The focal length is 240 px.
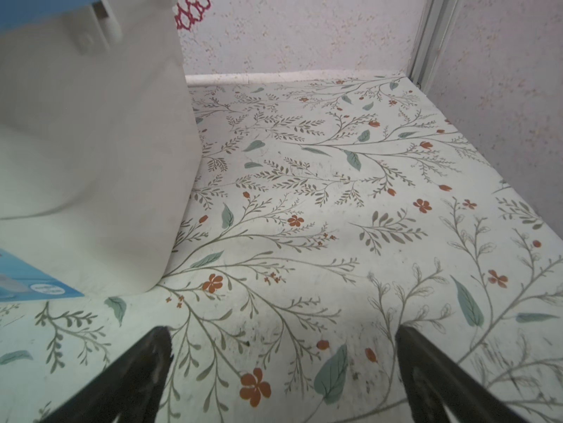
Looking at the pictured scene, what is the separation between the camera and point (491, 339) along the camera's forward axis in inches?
6.19

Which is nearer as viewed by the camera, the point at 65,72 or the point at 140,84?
the point at 65,72

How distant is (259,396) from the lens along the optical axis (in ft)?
0.478

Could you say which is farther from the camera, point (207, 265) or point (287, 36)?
point (287, 36)

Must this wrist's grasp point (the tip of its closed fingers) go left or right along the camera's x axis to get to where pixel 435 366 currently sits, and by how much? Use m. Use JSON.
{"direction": "right", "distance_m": 0.047}

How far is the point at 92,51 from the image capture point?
0.348 ft

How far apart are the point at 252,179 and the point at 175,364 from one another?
0.176 meters

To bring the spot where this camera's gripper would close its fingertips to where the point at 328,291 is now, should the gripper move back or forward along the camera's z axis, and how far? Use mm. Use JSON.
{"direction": "forward", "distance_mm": 89}

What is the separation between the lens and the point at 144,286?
18.5 cm

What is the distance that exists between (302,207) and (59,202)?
0.592 ft

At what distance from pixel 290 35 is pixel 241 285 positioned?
44.2 centimetres

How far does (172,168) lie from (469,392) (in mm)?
221

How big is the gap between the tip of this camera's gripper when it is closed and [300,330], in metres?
0.079

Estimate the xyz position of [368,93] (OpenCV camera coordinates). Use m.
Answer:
(0.149, -0.187, 0.395)

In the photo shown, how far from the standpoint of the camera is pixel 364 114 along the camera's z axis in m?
0.353

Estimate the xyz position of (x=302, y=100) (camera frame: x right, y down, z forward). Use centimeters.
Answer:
(3.6, -17.4, 39.3)

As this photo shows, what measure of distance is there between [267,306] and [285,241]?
57mm

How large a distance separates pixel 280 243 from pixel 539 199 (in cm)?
31.5

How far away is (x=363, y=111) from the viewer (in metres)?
0.359

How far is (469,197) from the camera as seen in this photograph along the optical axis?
0.237m

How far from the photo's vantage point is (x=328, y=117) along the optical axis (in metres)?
0.353

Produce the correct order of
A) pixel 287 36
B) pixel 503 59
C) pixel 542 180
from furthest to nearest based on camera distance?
pixel 287 36, pixel 503 59, pixel 542 180

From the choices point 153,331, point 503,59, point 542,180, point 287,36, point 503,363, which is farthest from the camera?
point 287,36

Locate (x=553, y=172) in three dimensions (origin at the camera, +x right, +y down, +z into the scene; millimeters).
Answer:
(305, -41, 258)

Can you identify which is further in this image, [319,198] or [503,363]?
[319,198]

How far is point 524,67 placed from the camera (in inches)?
11.13

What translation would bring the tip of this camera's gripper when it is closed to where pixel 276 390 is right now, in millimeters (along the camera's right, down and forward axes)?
(-4, 54, 51)
